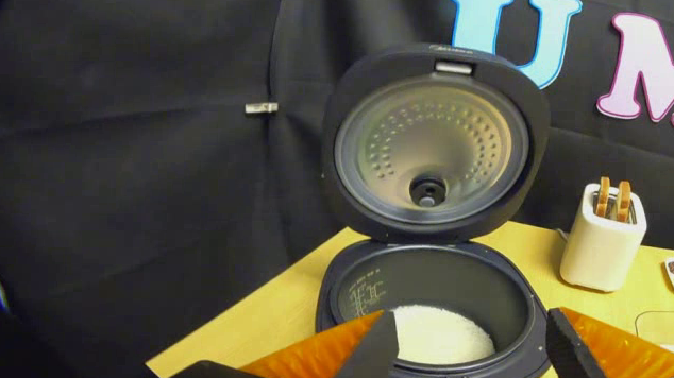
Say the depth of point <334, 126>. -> roughly 34.5 centimeters
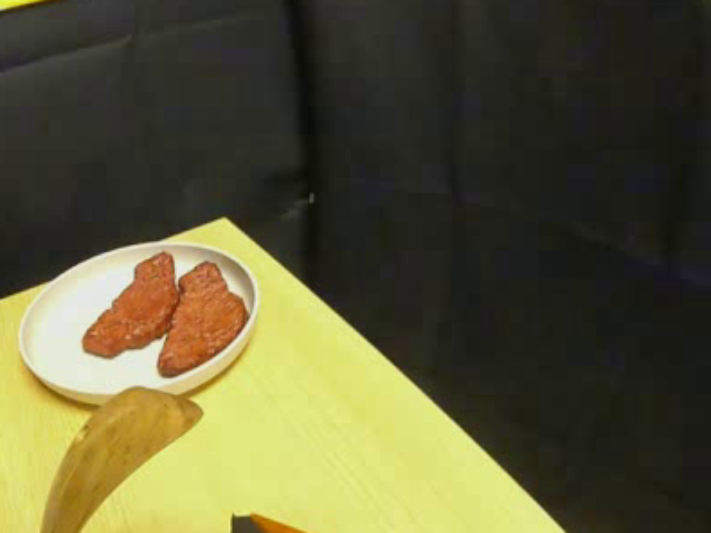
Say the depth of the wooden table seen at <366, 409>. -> roughly 38.2 centimeters
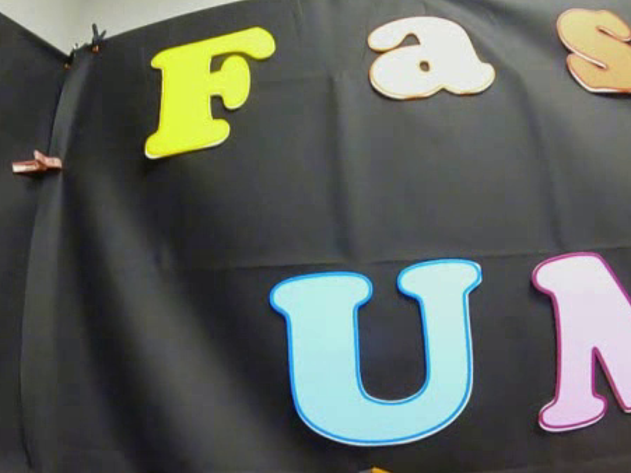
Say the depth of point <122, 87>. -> roughly 101.7 centimeters
